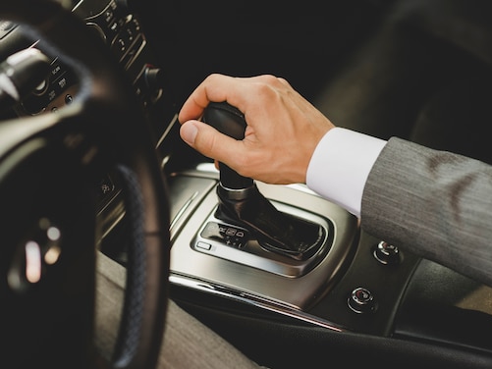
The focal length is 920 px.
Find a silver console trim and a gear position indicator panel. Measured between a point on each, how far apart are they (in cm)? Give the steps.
Silver console trim: pixel (253, 275), depth ≈ 102.1 cm
Gear position indicator panel: pixel (252, 250), depth ≈ 104.0 cm
Gap in the image plane ≈ 2.6 cm
Depth gap = 104.0 - 102.1 = 1.9 cm
Straight-line distance = √(gap in the image plane² + depth gap²) = √(2.6² + 1.9²) = 3.2 cm
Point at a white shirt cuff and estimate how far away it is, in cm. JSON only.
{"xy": [343, 167], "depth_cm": 95.2}
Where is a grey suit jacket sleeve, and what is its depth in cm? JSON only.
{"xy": [475, 217], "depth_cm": 89.6}
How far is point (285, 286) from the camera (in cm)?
101.2
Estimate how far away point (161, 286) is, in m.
0.751
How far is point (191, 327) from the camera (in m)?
0.882
